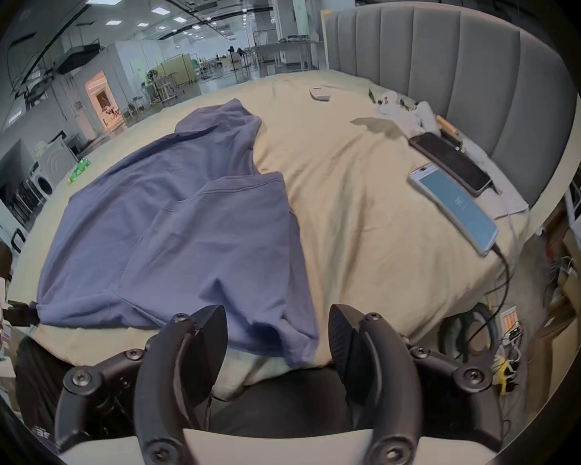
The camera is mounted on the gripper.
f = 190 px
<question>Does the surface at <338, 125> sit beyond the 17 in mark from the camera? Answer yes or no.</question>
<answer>no</answer>
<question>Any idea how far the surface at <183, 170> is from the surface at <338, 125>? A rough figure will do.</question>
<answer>12 in</answer>
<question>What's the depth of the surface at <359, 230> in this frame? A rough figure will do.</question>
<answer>7 in</answer>
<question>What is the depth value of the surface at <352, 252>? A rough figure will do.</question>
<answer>7 in</answer>
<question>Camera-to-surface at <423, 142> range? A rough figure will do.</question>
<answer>11 in</answer>
